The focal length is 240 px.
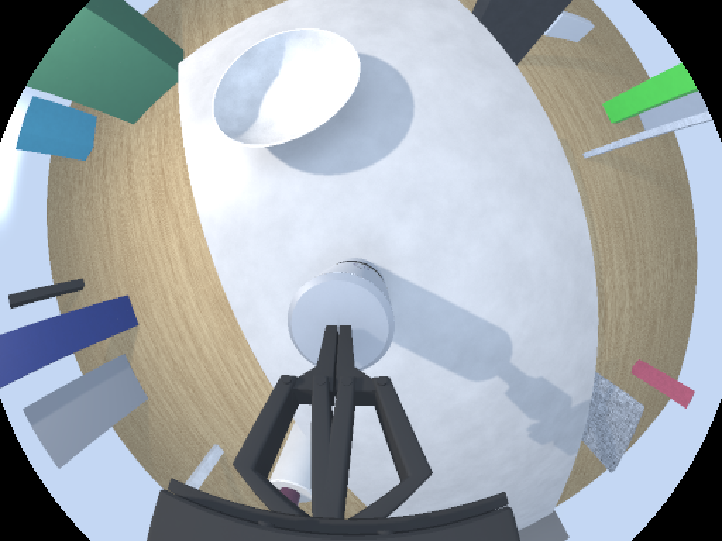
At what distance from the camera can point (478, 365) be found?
0.26 meters

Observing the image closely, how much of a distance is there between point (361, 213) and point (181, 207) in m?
1.36

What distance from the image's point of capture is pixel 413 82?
0.727 feet

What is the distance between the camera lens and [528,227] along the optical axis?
0.24m

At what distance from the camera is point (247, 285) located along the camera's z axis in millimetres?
263

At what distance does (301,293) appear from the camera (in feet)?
0.44

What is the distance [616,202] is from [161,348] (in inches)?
132.54

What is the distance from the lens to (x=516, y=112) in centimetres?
21.6

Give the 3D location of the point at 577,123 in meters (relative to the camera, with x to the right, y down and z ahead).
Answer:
(1.403, -0.955, 0.866)

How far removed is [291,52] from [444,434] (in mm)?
565

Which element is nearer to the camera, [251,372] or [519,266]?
[519,266]

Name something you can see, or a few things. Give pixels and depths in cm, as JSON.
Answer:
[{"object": "bowl", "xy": [285, 88], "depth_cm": 22.6}, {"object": "can", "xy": [344, 309], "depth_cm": 13.4}]

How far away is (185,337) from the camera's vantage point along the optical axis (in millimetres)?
1176

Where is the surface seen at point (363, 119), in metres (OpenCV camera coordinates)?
(0.002, -0.171, 0.232)

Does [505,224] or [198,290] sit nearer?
[505,224]

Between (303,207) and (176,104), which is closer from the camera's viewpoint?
(303,207)

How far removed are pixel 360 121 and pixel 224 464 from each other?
2461mm

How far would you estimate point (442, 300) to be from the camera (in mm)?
253
